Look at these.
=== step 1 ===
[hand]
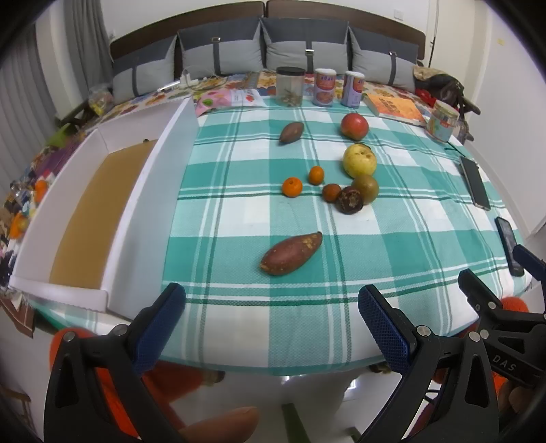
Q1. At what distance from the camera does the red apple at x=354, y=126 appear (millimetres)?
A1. Close to 404 mm.

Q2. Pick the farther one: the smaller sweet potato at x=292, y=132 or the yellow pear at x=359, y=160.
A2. The smaller sweet potato lies farther out.

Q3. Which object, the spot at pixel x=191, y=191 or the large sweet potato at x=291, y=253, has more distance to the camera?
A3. That's the spot at pixel x=191, y=191.

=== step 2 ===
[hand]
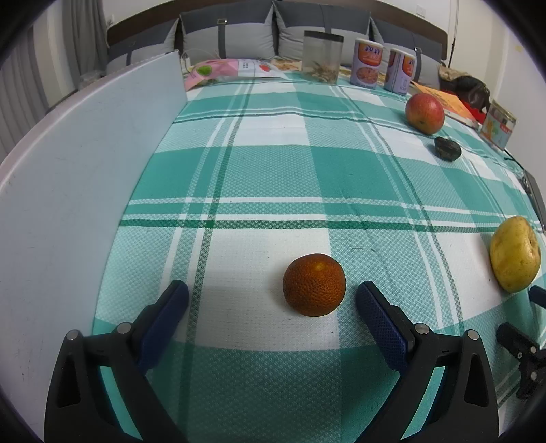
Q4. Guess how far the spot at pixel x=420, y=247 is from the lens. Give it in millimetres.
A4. Close to 124 mm.

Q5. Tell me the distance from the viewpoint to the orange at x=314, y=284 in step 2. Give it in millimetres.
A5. Roughly 89 mm from the viewpoint.

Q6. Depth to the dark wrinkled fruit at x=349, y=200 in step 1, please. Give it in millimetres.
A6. The dark wrinkled fruit at x=349, y=200 in step 1 sits about 295 mm away.

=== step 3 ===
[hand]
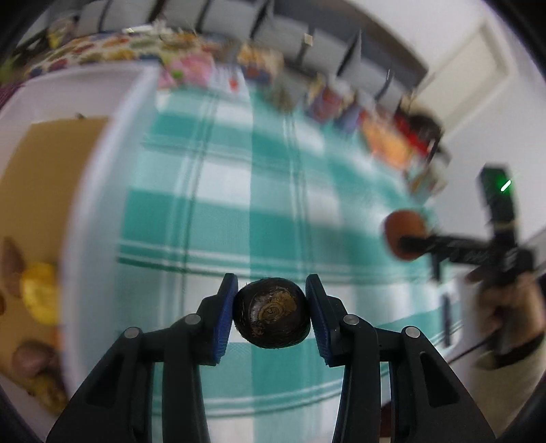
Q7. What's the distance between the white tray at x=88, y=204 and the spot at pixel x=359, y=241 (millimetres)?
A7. It's about 396 mm.

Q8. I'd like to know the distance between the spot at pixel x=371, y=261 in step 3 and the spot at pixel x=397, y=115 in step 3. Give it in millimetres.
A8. I get 1400 mm.

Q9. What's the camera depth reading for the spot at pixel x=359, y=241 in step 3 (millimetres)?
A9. Depth: 359 mm.

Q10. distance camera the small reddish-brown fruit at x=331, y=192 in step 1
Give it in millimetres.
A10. Looks like 310 mm.

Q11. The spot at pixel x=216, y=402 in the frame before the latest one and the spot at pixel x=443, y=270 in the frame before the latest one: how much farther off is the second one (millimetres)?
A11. Estimated 37 mm.

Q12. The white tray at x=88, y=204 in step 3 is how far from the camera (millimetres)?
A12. About 135 mm from the camera.

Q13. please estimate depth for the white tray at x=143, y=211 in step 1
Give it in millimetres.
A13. Roughly 223 mm from the viewpoint.

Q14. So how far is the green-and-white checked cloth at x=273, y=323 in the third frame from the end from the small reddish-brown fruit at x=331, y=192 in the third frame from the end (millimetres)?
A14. Looks like 205 mm.

